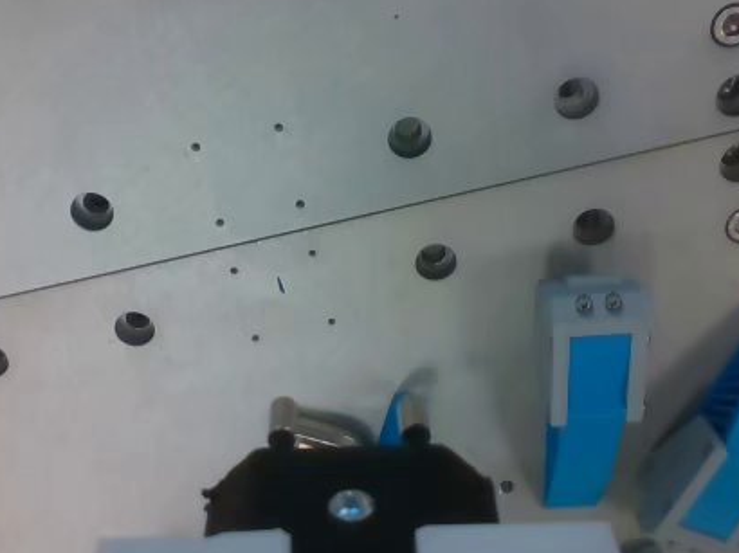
tabletop (x, y) = (x=17, y=179)
